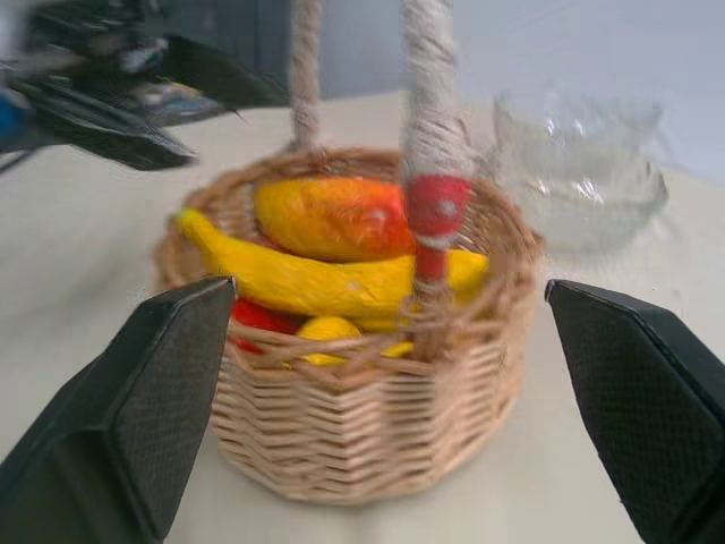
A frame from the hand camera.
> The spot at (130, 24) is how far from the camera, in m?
0.200 m
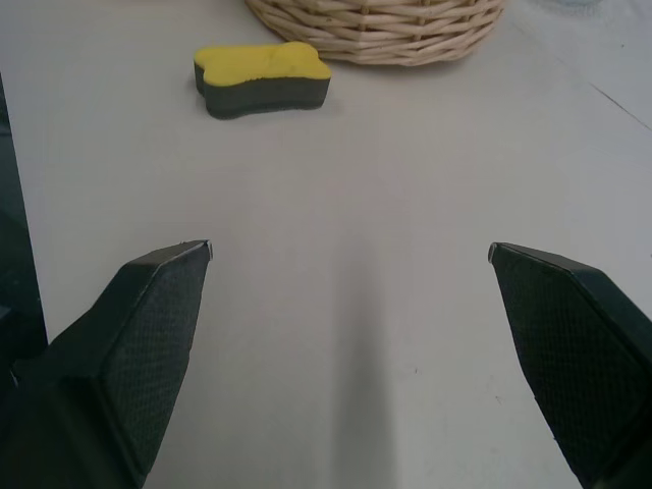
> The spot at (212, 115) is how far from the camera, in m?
0.216 m
